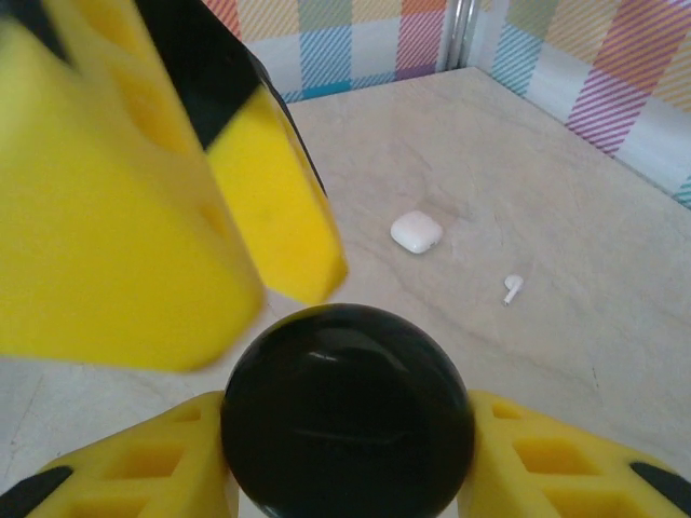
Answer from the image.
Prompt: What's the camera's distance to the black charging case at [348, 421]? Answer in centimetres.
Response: 7.3 centimetres from the camera.

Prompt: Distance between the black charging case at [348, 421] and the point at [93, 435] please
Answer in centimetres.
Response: They're about 31.1 centimetres apart.

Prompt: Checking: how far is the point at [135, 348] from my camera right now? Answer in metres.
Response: The point at [135, 348] sits about 0.049 metres away.

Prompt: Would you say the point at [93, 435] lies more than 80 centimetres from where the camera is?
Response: Nope

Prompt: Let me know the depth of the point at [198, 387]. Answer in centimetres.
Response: Maybe 33.0 centimetres.

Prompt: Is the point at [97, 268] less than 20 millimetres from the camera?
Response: Nope

